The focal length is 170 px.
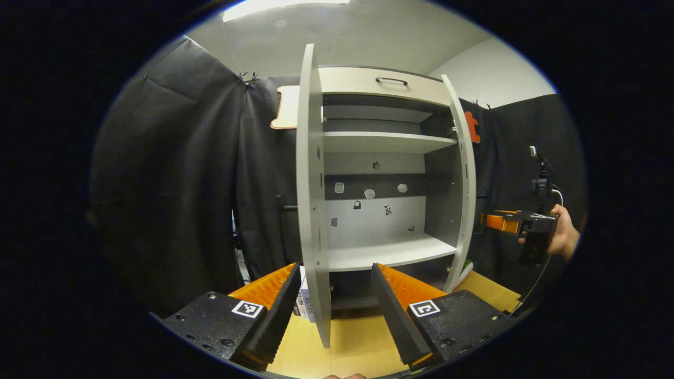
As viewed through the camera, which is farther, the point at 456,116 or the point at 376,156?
the point at 376,156

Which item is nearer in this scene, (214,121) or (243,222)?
(214,121)

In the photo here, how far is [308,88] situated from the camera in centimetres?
19.7

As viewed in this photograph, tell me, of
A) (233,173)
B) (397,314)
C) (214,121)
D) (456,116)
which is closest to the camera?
(397,314)

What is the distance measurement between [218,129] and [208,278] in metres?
0.725

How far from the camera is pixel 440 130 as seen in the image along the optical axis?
55.9cm

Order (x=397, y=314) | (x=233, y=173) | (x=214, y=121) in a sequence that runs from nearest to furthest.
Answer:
1. (x=397, y=314)
2. (x=214, y=121)
3. (x=233, y=173)

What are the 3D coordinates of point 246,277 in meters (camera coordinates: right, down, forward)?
(-0.521, 0.564, 0.757)

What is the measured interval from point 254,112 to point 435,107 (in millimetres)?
871

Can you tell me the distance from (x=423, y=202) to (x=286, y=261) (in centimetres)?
79.3

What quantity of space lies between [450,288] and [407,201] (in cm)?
50.0

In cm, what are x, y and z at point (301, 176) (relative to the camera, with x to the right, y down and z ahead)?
(-4.2, -2.2, 19.8)

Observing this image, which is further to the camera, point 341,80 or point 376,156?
point 376,156

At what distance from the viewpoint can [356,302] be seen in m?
0.502

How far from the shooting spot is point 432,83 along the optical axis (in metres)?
0.450

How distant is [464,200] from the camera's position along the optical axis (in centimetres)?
45.0

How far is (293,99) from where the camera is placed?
2.424 feet

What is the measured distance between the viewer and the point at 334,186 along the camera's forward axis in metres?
0.727

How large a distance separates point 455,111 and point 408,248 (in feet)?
2.010

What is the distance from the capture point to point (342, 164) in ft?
2.389

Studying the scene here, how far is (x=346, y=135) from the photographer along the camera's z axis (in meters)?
0.482

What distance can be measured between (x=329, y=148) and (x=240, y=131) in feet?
1.643

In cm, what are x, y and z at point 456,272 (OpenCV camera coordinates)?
(43.6, 33.5, 43.0)
